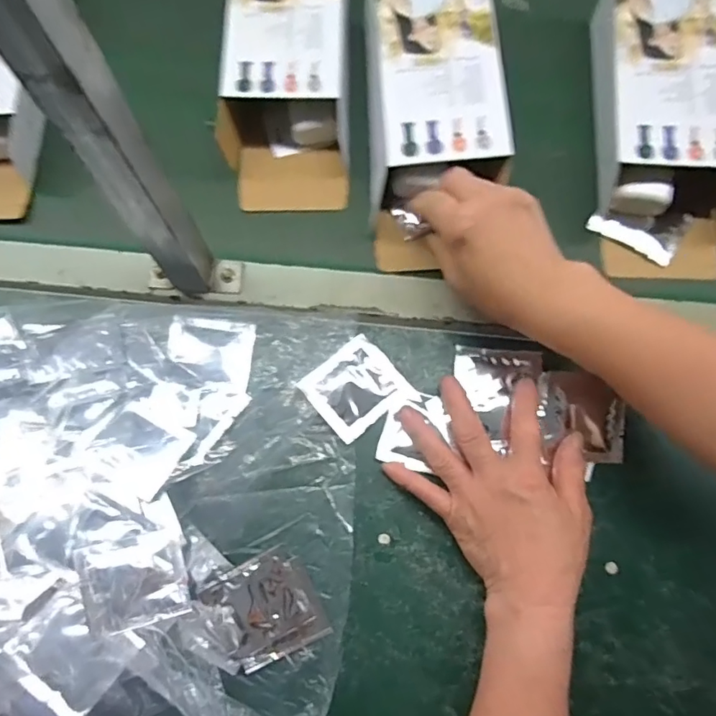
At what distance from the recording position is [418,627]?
14.38 inches

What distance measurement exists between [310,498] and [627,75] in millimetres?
423

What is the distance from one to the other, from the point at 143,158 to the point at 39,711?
35.0 cm

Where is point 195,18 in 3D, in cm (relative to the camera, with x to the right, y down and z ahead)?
(-19.1, -38.8, 67.3)

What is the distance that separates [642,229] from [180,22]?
567mm

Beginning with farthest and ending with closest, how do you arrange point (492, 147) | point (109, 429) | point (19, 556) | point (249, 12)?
point (249, 12) > point (492, 147) > point (109, 429) > point (19, 556)

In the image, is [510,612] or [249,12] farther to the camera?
[249,12]

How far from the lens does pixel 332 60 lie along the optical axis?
469 mm

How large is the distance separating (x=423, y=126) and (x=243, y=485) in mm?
320

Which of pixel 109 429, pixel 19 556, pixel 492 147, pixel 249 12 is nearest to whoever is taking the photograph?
pixel 19 556

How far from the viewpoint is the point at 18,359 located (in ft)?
1.340

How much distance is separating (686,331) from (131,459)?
1.270ft

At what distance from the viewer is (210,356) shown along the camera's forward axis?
0.434m

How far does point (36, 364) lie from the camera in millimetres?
400

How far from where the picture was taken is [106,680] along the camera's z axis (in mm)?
306

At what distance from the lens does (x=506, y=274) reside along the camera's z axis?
14.57 inches

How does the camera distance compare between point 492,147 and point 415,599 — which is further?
point 492,147

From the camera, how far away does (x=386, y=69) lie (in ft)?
1.533

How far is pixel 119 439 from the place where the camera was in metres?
0.386

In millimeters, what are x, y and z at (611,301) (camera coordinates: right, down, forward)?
(166, -33, 355)

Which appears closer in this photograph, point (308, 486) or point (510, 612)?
point (510, 612)

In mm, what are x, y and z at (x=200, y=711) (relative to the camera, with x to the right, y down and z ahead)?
(-97, 218, 285)

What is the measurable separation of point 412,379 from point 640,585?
9.17 inches
